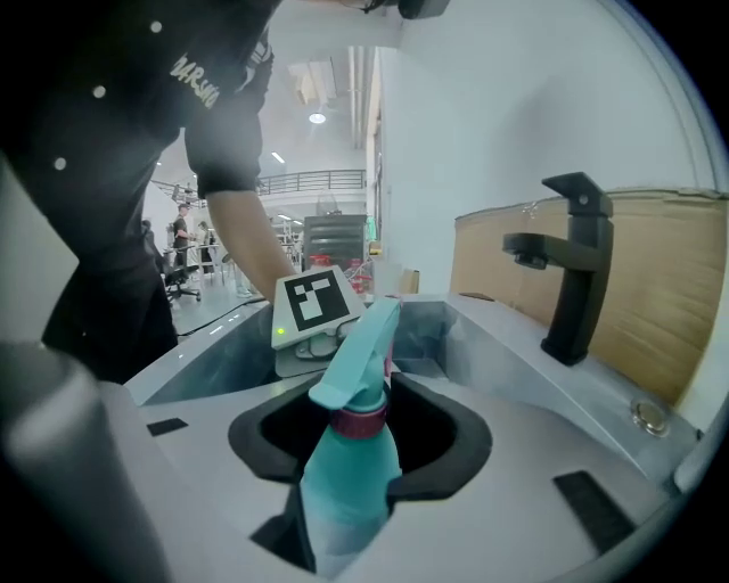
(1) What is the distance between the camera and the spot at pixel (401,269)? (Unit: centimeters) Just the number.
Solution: 120.7
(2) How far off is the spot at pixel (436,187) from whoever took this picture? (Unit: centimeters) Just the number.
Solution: 68.0
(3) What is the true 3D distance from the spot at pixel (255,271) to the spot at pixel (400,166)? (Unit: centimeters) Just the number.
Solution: 151.5
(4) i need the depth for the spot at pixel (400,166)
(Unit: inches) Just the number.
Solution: 49.9
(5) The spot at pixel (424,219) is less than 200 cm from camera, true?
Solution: yep
